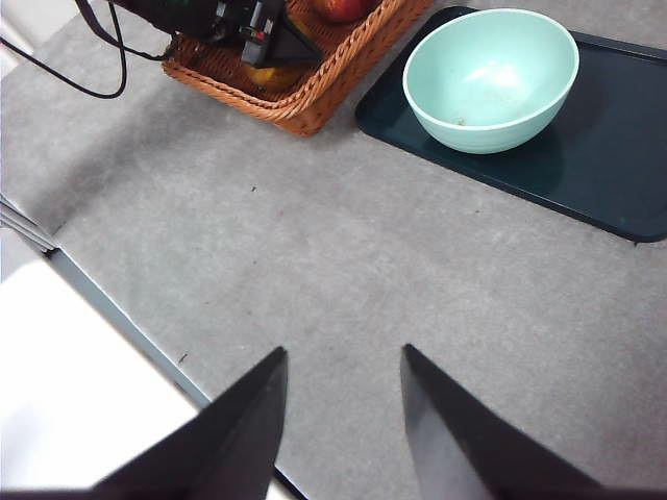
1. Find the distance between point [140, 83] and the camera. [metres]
0.559m.
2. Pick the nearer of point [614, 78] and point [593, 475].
Point [593, 475].
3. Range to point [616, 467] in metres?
0.254m.
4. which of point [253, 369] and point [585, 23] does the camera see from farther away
Point [585, 23].
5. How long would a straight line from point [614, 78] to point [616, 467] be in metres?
0.286m.
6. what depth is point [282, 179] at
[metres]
0.421m.
